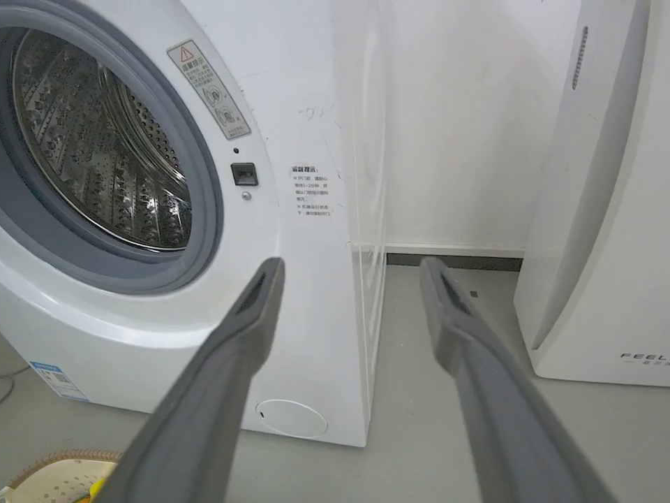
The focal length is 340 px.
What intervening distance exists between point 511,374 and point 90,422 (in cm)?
83.6

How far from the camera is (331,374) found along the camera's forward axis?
0.446 meters

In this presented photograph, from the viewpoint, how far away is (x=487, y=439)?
0.209 feet

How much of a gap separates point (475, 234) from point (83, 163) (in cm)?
82.5

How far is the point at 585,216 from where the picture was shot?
0.467 m

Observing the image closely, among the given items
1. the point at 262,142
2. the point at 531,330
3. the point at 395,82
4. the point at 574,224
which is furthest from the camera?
the point at 395,82

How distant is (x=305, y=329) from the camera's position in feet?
1.321

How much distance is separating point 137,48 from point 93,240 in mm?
345

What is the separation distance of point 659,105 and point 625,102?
4.0cm

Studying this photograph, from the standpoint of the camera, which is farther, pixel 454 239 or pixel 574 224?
pixel 454 239

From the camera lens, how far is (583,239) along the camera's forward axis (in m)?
0.484

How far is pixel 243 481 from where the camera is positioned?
21.47 inches

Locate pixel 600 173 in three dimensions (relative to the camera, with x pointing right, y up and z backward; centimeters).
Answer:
(34.5, 10.1, -42.8)

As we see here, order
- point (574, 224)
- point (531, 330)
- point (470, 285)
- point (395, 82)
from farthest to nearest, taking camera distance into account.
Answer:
1. point (470, 285)
2. point (395, 82)
3. point (531, 330)
4. point (574, 224)

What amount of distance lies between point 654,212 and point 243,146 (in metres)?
0.481

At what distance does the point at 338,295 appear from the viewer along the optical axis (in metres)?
0.362

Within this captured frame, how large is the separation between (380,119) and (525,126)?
32.7cm

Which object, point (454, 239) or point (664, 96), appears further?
point (454, 239)

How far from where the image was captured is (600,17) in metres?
0.393

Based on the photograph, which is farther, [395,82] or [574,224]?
[395,82]

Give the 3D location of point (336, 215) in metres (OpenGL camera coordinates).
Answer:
(0.001, 0.032, -0.308)

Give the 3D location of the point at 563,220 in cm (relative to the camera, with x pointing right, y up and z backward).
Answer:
(35.1, 4.8, -51.1)

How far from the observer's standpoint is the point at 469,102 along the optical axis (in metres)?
0.695
